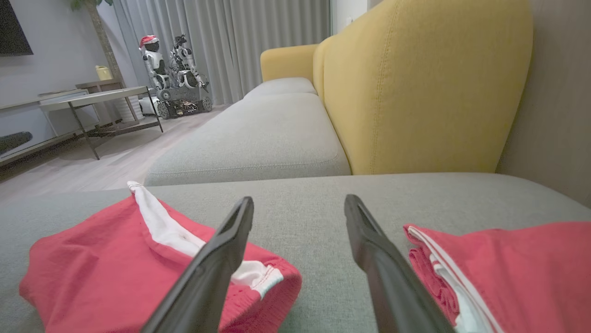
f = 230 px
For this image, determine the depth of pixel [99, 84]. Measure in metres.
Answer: 2.353
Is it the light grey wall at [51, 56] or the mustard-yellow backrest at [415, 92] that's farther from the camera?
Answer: light grey wall
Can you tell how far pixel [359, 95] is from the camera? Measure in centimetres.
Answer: 49.9
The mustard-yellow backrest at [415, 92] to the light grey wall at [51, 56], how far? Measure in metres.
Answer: 3.489
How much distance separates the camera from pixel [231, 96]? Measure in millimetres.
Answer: 3589
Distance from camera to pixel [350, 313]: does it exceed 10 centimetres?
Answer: Yes
